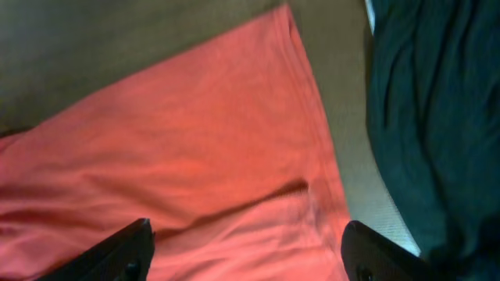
TCP advance needed to reach the dark garment at (434, 90): 15.6 cm
the dark garment at (434, 90) left or right of hand: right
Gripper-view vertical move to the dark garment at (434, 90): up
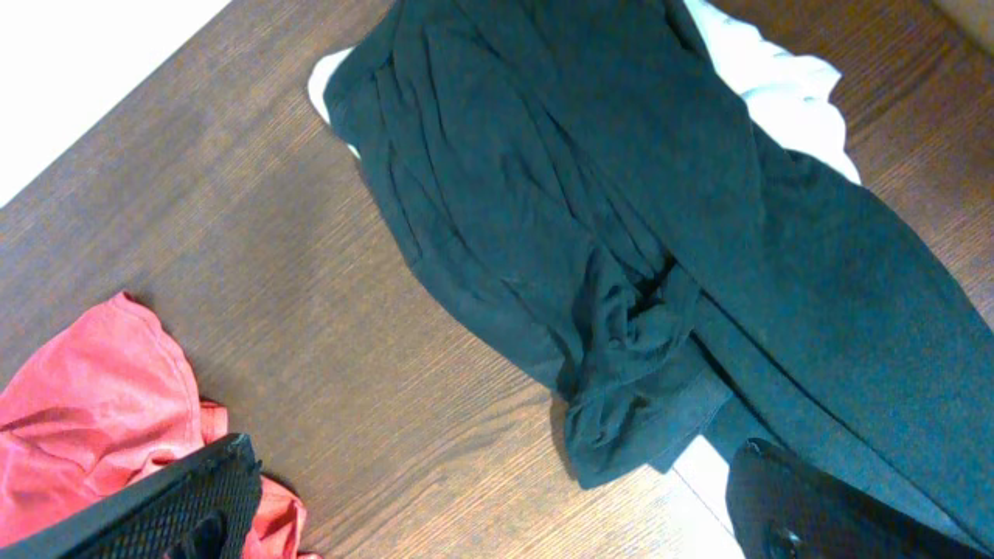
TCP advance needed to reach the dark garment at (674, 266): 24.3 cm
the dark garment at (674, 266) left or right of hand: right
